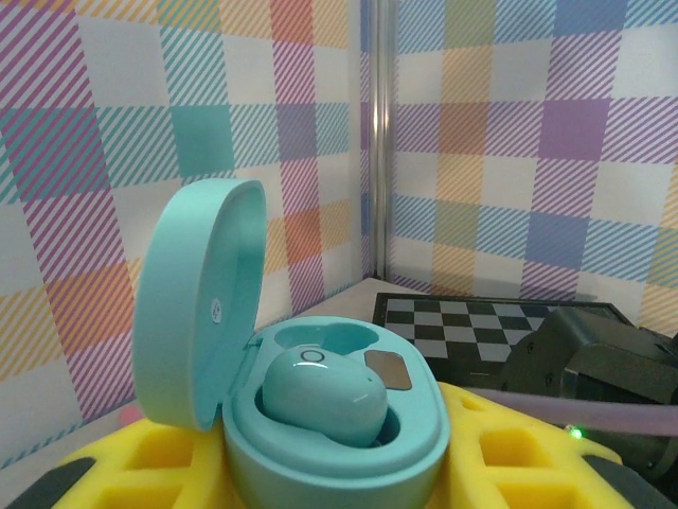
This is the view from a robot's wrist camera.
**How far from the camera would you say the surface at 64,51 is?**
around 412 millimeters

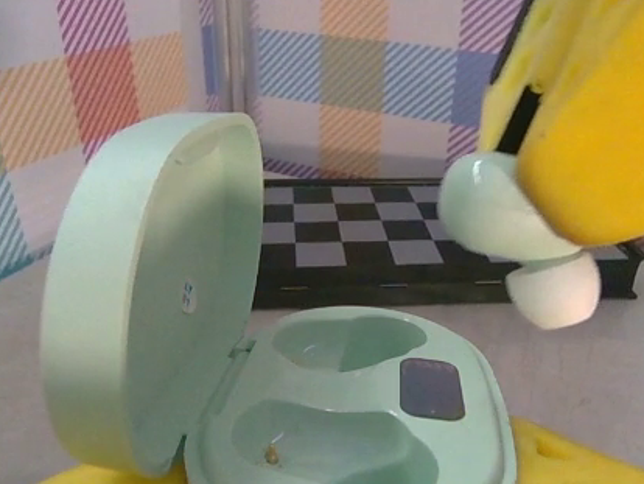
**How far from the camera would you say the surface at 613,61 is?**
around 64 millimeters

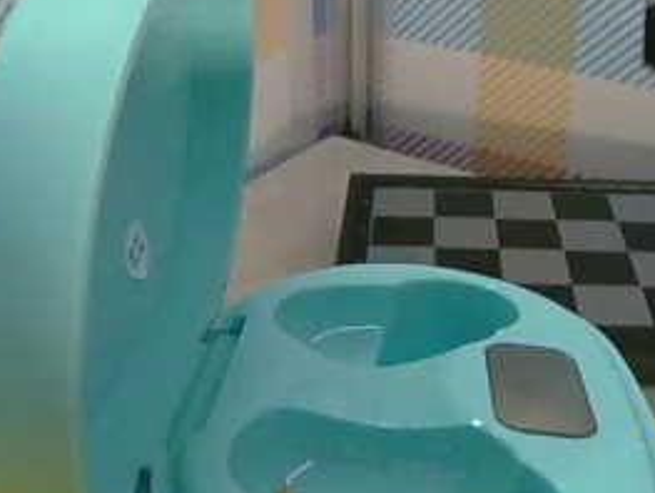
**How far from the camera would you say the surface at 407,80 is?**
around 888 millimeters

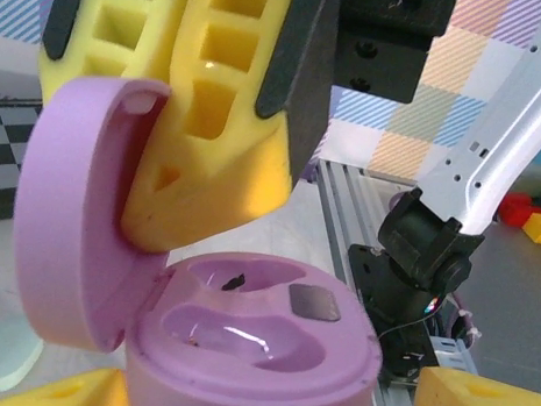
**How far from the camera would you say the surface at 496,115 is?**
around 377 millimeters

